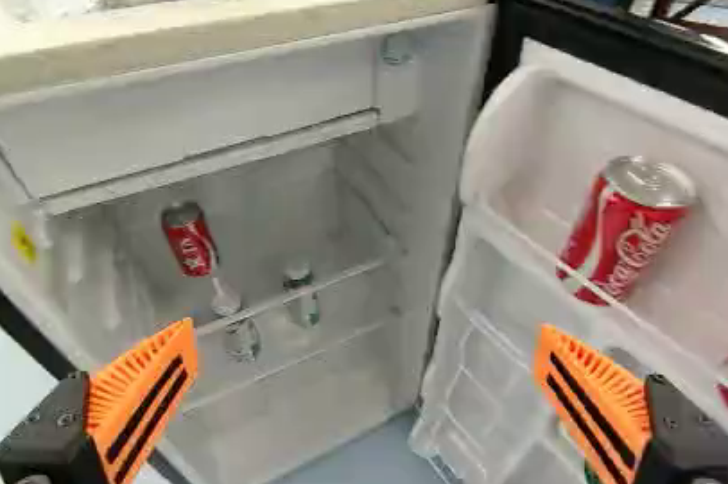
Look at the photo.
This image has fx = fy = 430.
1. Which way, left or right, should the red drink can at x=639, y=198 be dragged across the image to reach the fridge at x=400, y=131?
left
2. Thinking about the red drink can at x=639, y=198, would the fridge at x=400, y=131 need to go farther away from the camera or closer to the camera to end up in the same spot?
closer
